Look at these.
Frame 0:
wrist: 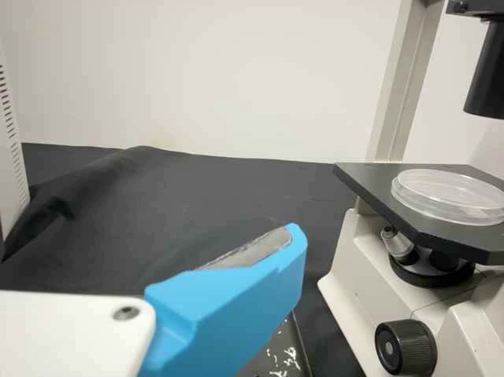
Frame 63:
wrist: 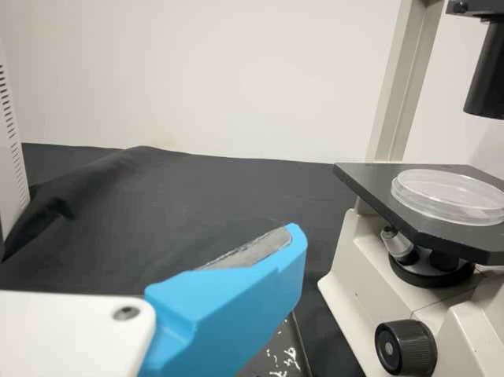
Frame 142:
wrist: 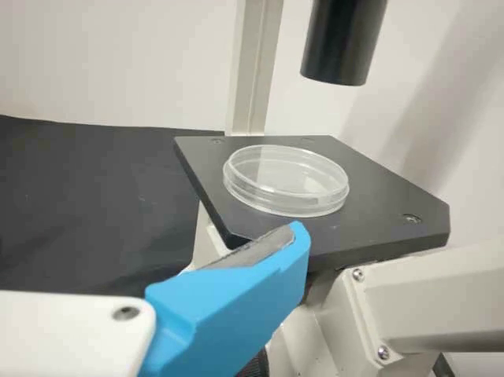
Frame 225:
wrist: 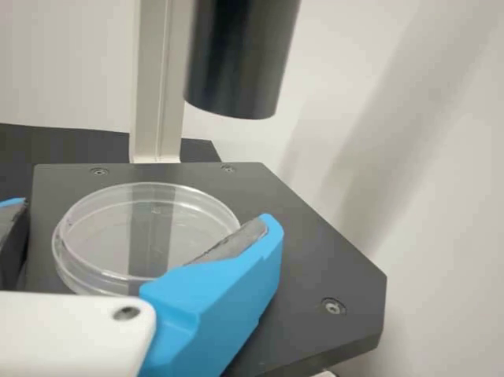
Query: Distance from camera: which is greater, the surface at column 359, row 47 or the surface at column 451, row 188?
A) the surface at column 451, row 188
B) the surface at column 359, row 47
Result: B
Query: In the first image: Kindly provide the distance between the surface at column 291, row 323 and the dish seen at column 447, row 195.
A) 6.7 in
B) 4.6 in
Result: A
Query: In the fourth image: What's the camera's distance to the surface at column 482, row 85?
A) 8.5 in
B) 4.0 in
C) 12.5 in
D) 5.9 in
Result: A
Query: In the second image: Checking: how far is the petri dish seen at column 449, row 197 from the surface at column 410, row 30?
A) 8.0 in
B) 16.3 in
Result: A
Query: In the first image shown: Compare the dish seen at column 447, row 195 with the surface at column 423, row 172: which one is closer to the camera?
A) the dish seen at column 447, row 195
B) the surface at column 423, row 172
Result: A
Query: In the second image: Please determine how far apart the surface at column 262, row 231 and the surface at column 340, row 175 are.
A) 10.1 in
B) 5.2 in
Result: A
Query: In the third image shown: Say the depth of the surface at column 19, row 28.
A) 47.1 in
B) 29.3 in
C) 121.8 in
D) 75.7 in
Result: B
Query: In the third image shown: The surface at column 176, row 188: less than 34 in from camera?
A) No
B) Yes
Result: B
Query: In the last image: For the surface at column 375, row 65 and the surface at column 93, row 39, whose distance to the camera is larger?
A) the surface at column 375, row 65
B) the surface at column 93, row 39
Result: B
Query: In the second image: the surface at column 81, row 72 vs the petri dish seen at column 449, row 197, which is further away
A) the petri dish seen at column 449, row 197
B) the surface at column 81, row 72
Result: B
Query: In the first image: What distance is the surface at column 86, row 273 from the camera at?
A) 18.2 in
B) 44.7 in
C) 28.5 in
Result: A
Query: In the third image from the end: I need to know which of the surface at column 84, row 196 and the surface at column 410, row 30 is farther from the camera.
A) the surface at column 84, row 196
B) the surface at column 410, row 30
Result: A
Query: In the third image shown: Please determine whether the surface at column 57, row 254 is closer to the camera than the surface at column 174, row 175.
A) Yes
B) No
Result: A
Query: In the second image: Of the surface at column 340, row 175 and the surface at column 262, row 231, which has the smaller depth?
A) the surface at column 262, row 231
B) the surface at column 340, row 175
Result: B
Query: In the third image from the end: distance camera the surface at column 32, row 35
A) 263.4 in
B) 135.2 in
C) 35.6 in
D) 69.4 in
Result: C
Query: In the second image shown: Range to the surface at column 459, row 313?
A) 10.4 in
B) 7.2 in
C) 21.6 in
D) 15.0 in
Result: A
